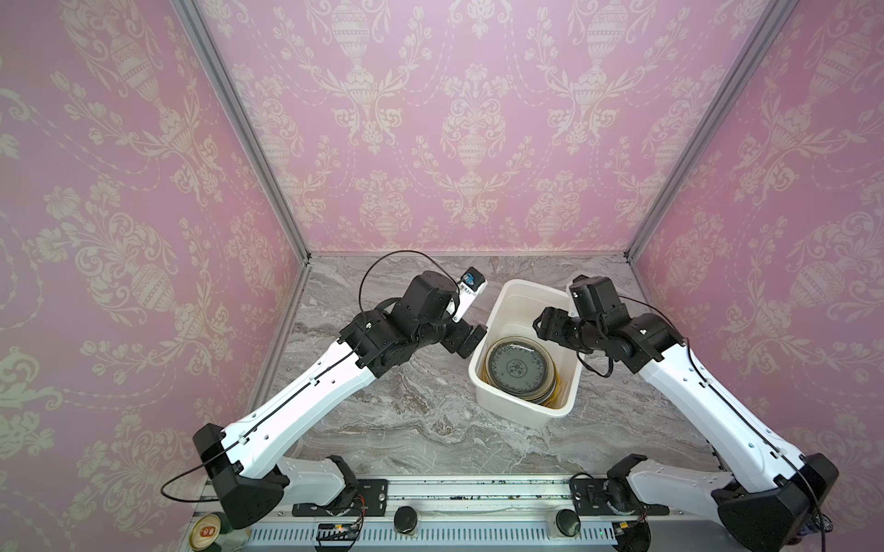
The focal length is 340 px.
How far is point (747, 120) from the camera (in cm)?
80.1
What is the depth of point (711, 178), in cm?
91.2
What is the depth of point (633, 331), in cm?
49.8
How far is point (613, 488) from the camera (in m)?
0.667
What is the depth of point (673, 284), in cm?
105.8
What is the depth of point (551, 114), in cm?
89.0
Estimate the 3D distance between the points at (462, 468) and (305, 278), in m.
0.806
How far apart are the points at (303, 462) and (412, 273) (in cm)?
72.0
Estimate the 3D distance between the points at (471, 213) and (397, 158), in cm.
30.1
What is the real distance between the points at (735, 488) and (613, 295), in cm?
31.2
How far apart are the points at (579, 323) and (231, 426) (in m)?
0.554
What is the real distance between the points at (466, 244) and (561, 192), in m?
0.364
